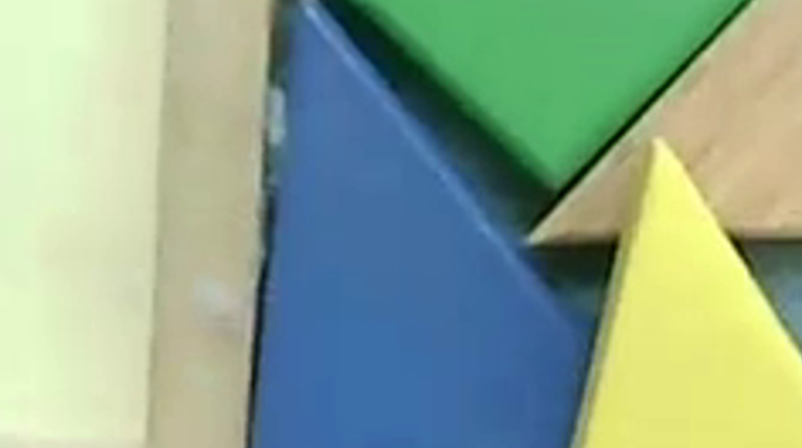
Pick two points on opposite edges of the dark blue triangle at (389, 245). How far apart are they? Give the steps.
Actual span ≈ 2.6 cm
Edges: (272, 234), (532, 260)
Span in the image = √((532 − 272)² + (260 − 234)²) = 261 px
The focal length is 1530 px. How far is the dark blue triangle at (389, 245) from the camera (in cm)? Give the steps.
Distance from the camera = focal length × actual span ÷ span in the image = 1530 × 2.6 ÷ 261 = 15.2 cm
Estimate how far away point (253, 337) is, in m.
0.157
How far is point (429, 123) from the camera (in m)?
0.156
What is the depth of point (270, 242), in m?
0.157
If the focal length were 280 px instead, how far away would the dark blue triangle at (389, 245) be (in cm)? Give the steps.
Distance from the camera = focal length × actual span ÷ span in the image = 280 × 2.6 ÷ 261 = 2.8 cm
